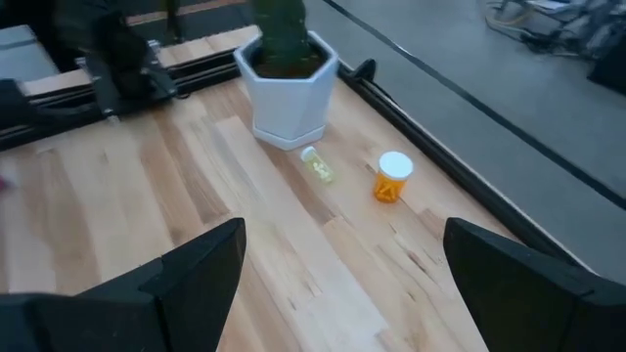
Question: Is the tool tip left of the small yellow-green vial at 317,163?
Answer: No

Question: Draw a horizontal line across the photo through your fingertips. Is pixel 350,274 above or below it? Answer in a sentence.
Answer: In the photo, pixel 350,274 is below the fingertips.

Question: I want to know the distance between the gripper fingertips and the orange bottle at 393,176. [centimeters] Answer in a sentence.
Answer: The straight-line distance between the gripper tips and the orange bottle at 393,176 is 31.9 cm.

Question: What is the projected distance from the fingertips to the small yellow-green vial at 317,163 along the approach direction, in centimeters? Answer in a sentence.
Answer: The small yellow-green vial at 317,163 lies ahead of the gripper tips, along the gripper axis, by 38.5 cm.

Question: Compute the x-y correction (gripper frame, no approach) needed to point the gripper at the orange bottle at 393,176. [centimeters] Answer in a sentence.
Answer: To line the gripper up with the orange bottle at 393,176 in its own frame, it should move 8.7 cm to the right and 8.9 cm down.

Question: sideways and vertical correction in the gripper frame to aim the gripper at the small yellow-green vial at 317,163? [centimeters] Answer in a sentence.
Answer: To line the gripper up with the small yellow-green vial at 317,163 in its own frame, it should move 1.3 cm to the left and 10.1 cm down.

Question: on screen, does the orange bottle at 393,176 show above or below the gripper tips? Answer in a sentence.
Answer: The orange bottle at 393,176 appears above the gripper tips in the frame.

